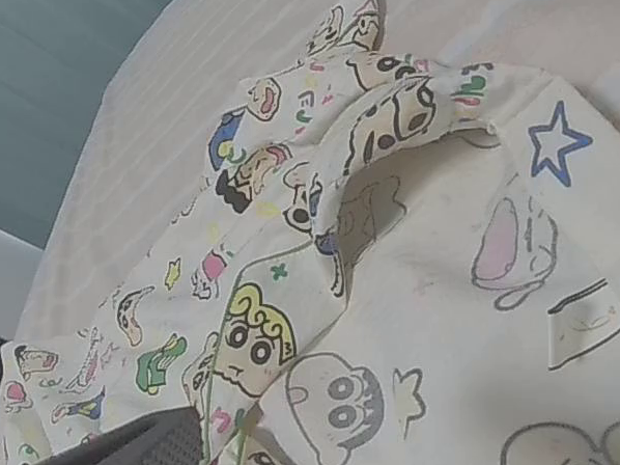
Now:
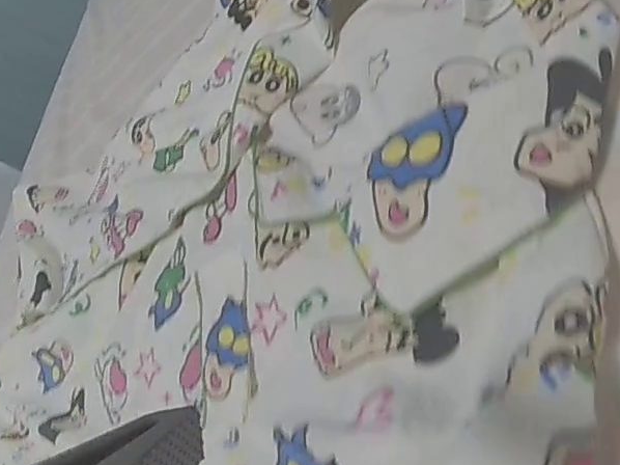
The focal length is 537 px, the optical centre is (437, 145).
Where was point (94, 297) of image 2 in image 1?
out of view
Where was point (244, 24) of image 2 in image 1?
[236, 203]
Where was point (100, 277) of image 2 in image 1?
out of view
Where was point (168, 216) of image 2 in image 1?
hidden
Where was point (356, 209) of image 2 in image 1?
out of view
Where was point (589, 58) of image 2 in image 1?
out of view
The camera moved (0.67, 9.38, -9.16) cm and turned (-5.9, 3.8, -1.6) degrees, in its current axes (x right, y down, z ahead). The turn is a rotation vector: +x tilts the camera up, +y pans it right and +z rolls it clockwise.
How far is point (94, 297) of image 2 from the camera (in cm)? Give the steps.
Match in image 1: out of view, so can't triangulate
Estimated depth ≈ 35.8 cm
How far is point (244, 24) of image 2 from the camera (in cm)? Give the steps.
Match in image 1: (236, 203)
Lens distortion: too large to triangulate
Estimated depth ≈ 40.2 cm
